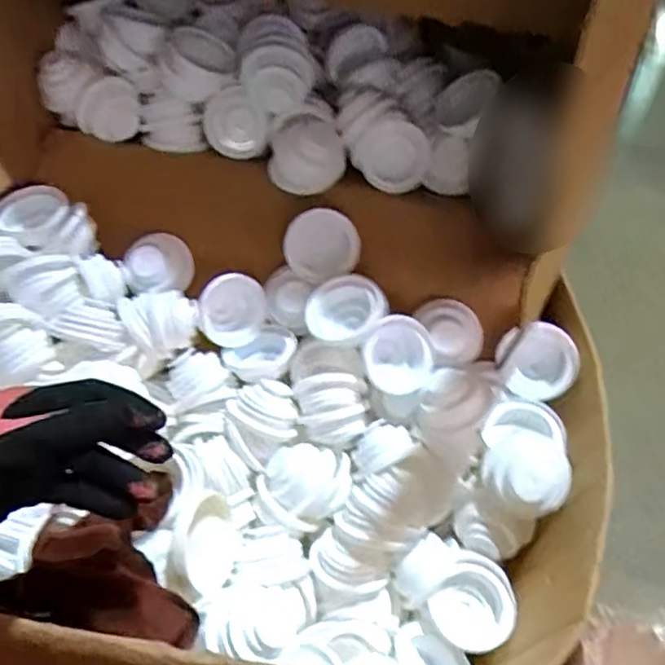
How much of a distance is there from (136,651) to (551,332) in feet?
1.491

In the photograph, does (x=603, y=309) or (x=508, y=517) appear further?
(x=603, y=309)

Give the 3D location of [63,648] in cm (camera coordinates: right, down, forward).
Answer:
(-16.3, 19.1, 38.4)

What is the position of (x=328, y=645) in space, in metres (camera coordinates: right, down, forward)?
(-0.003, 0.238, 0.483)

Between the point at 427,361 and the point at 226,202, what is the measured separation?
30.6 centimetres

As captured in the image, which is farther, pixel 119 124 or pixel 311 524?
pixel 119 124

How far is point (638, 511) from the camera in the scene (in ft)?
4.519

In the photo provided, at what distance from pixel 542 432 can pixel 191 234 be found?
46.2 cm

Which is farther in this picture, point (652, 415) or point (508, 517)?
point (652, 415)

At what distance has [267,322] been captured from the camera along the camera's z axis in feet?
2.134

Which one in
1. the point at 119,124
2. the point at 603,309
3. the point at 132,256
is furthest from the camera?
the point at 603,309

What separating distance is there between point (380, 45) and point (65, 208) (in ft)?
1.416

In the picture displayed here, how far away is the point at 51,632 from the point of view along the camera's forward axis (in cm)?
38.3

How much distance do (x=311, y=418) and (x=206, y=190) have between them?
0.988 feet

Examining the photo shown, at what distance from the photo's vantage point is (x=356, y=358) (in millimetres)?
610

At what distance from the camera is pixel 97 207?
731mm

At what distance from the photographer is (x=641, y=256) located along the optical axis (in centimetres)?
132.9

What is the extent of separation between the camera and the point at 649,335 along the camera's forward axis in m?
1.353

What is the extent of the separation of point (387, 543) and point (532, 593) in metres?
0.129

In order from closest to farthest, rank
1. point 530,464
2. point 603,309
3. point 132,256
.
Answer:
point 530,464 → point 132,256 → point 603,309

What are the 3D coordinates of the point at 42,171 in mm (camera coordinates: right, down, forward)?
(-310, -172, 678)

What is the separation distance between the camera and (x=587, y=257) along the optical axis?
52.59 inches

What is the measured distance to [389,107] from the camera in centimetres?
65.9
